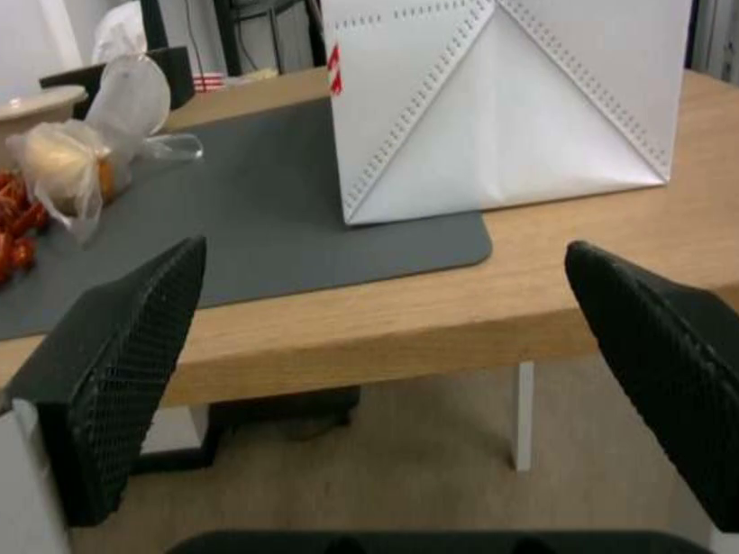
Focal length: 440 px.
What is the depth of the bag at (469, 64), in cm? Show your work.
True size ≈ 18.1 cm
Edge pixels: (328, 64), (682, 64)
Apparent size = 682 − 328 = 354 px
Distance = focal length × true size ÷ apparent size = 440 × 18.1 ÷ 354 = 22.5 cm
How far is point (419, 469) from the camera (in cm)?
105.1
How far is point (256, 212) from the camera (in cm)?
32.2
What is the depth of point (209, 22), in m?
1.373
